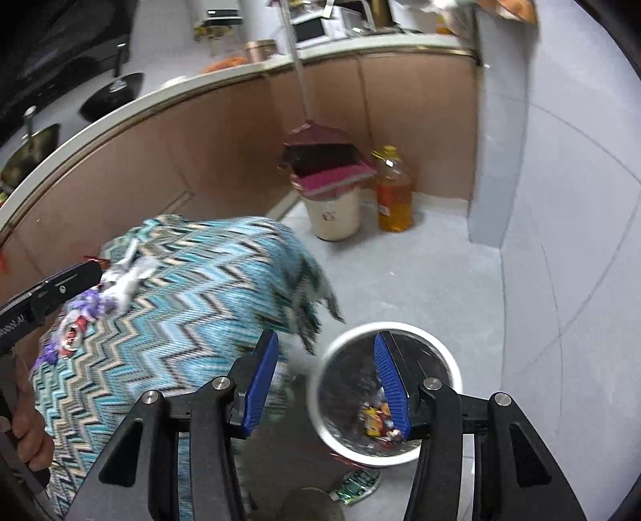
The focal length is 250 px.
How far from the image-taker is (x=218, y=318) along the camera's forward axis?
0.234m

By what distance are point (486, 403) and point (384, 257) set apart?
2.864ft

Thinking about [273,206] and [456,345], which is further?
[273,206]

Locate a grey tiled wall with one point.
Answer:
(581,200)

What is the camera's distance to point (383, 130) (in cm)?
89.1

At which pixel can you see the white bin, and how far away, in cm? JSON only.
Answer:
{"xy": [453, 361], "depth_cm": 34.6}

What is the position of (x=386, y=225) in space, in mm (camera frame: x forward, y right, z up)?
(1004, 254, 203)

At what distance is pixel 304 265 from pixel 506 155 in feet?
2.460

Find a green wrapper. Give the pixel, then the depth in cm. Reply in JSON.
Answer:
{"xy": [357, 481], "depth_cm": 40.7}

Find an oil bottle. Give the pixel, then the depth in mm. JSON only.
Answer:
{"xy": [395, 196], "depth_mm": 899}

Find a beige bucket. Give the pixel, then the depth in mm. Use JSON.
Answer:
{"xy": [335, 217], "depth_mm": 938}

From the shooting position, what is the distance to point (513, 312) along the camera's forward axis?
0.568 metres

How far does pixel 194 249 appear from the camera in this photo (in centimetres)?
33.3

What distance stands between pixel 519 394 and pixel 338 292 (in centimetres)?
64.4

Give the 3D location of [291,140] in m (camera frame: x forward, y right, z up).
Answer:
(0.780, -0.122, 0.469)

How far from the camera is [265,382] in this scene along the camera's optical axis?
0.293ft

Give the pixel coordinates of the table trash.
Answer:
(80, 321)

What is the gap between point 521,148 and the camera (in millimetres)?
524

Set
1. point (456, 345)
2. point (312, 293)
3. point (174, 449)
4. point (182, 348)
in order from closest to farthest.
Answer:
point (174, 449) < point (182, 348) < point (312, 293) < point (456, 345)

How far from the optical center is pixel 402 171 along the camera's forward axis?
85.4 centimetres

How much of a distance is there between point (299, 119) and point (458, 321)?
1.075 meters

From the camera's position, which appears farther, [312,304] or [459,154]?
[459,154]

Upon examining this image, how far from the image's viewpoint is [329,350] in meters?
0.408
